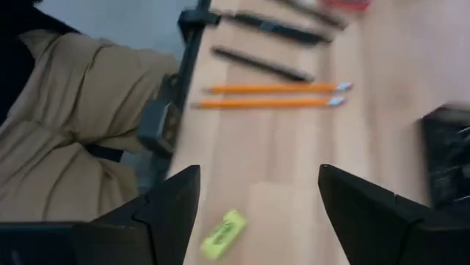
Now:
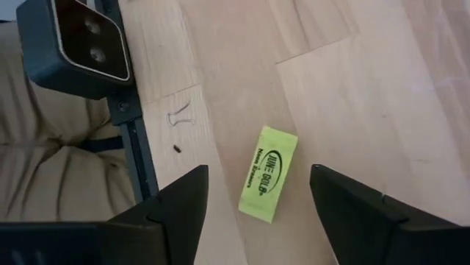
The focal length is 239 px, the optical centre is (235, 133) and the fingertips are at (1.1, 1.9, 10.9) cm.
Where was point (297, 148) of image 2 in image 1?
[244, 227]
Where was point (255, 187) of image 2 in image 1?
[212, 239]
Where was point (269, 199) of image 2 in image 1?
[218, 248]
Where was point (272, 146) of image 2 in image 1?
[230, 221]
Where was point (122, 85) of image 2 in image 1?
[168, 152]
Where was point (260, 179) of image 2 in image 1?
[217, 236]
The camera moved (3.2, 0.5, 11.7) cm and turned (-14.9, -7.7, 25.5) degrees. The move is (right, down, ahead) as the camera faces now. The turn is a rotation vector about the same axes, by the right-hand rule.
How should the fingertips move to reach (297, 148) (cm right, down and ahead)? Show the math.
Match in image 1: (244, 227)
Lens distortion: small
Without the rotation = (244, 227) rotated by (14.9, 7.7, -25.5) degrees = (299, 144)
Shift in y = 144 − 148 = -4 px, too small to triangulate
Depth ≈ 12.9 cm
Right of the camera = (x − centre x) × depth ÷ focal length = (297 − 235) × 12.9 ÷ 239 = 3.3 cm
Down from the camera = (y − centre y) × depth ÷ focal length = (148 − 133) × 12.9 ÷ 239 = 0.8 cm
From the fingertips = (right, down, depth) − fingertips = (3.3, 0.8, 12.9) − (1.1, 1.9, 10.9) = (2.2, -1.1, 2.0) cm
Between the fingers? no
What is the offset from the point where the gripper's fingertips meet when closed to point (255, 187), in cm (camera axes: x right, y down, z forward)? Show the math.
Match in image 1: (212, 239)
Lens distortion: small
Without the rotation = (212, 239) rotated by (14.9, 7.7, -25.5) degrees = (275, 166)
Shift in y = 166 − 187 = -21 px
Pixels from centre = 166 − 133 = 33 px
Depth = (focal length × move down − pixels from centre × move ahead) ÷ shift = (239 × 0.5 − 33 × 11.7) ÷ (-21) = (119.5 − 386.1) ÷ (-21) = -266.6 ÷ (-21) = 12.7 cm
Right of the camera = (x − centre x) × depth ÷ focal length = (255 − 235) × 12.7 ÷ 239 = 1.1 cm
Down from the camera = (y − centre y) × depth ÷ focal length = (187 − 133) × 12.7 ÷ 239 = 2.9 cm
From the fingertips = (right, down, depth) − fingertips = (1.1, 2.9, 12.7) − (1.1, 1.9, 10.9) = (0.0, 1.0, 1.8) cm
Between the fingers? maybe
